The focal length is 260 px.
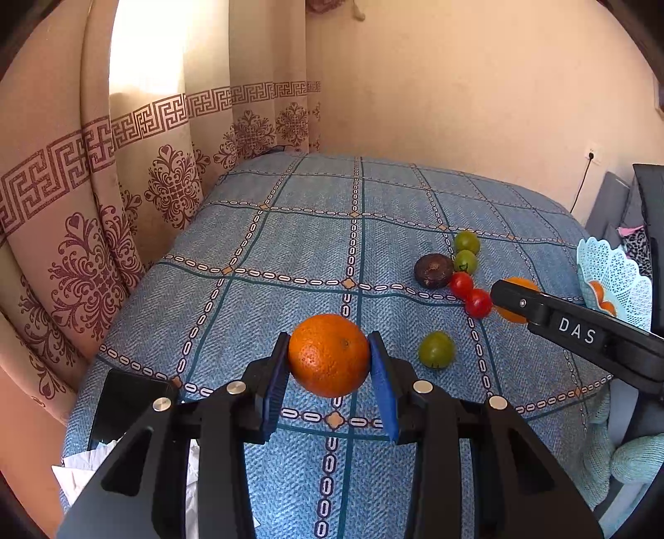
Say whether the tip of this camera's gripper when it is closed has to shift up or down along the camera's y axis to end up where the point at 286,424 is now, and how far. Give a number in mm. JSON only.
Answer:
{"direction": "down", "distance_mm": 69}

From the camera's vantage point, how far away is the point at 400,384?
0.256ft

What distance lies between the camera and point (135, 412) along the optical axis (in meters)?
0.133

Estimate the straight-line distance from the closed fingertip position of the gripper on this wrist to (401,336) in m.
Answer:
0.098

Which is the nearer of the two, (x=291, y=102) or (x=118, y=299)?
(x=118, y=299)

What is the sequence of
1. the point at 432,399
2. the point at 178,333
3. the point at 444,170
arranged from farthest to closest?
the point at 444,170 → the point at 178,333 → the point at 432,399

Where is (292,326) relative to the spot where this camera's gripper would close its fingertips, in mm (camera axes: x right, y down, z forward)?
(-31, 10, 83)

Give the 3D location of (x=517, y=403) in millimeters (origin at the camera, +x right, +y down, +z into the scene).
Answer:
(163, 112, 154)

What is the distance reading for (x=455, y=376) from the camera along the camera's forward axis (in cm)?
18.1

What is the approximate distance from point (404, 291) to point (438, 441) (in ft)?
0.644

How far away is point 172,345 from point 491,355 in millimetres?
285

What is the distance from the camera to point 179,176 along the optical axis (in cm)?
31.5

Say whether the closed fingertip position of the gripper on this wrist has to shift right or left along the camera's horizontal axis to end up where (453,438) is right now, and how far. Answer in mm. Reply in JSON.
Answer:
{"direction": "right", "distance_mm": 33}

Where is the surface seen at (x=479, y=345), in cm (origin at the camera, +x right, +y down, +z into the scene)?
(13.9, 6.6, 20.0)

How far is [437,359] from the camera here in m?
0.175

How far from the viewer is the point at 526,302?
120mm

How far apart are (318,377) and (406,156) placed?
121.3 centimetres

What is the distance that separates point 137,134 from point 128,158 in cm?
4.2

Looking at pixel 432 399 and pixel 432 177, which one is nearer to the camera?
pixel 432 399

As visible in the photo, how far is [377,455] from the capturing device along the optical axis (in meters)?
0.137

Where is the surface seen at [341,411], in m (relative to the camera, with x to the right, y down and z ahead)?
(0.008, 0.097, 0.161)

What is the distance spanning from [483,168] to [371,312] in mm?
1208

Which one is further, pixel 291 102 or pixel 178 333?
pixel 291 102

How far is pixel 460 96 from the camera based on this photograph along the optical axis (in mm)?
822

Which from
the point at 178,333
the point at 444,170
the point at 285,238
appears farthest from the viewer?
the point at 444,170

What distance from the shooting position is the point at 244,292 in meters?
0.236

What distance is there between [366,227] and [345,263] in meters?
0.076
